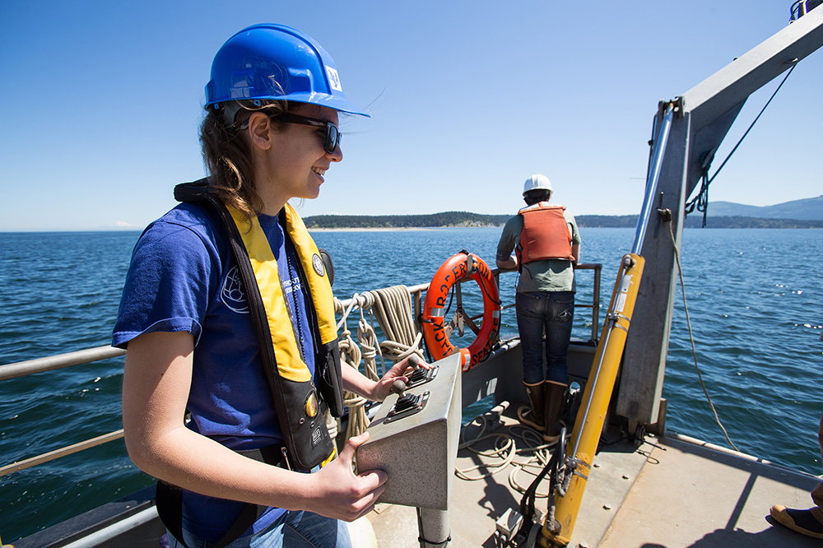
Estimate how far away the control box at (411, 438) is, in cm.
83.3
